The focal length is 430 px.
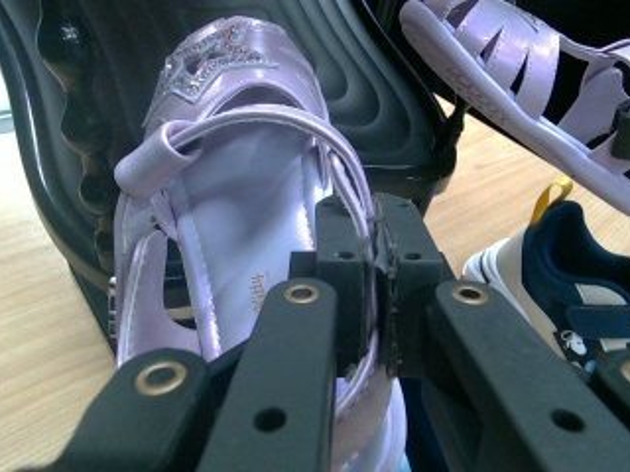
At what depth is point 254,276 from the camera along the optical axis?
126mm

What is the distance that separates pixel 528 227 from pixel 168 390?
0.311 metres

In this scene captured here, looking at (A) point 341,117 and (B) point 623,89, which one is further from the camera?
(A) point 341,117

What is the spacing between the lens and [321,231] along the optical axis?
0.341 feet

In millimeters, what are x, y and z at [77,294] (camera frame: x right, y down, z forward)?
(-166, 41, 306)

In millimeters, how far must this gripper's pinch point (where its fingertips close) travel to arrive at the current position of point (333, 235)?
9

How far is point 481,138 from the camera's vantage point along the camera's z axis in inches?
22.60

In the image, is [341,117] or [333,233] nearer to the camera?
[333,233]

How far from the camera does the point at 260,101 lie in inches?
5.20

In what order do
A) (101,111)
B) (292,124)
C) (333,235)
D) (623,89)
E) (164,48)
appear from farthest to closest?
1. (164,48)
2. (623,89)
3. (101,111)
4. (292,124)
5. (333,235)

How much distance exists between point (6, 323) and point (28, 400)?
60 millimetres

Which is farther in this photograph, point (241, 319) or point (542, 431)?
point (241, 319)

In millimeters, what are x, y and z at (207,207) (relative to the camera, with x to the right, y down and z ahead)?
(-34, -9, 137)

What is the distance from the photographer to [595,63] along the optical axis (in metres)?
0.223

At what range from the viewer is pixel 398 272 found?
8.4cm

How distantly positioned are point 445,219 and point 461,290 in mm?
374

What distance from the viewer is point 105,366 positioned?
0.894 ft

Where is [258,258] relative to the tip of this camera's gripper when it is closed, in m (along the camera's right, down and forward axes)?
(-0.026, 0.011, 0.023)

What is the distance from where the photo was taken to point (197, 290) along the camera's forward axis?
0.120m

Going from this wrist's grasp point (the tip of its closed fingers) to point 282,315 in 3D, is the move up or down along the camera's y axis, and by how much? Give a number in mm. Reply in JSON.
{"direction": "down", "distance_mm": 18}

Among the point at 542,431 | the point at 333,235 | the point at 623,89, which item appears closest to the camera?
the point at 542,431

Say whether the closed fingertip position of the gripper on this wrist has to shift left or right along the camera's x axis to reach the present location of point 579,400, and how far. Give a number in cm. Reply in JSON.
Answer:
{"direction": "right", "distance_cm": 2.2}

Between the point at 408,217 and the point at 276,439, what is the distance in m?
0.073

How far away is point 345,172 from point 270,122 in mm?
29

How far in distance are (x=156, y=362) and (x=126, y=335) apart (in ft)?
0.211

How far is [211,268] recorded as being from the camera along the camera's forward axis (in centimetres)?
13.0

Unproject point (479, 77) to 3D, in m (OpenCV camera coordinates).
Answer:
(0.077, -0.074, 0.196)
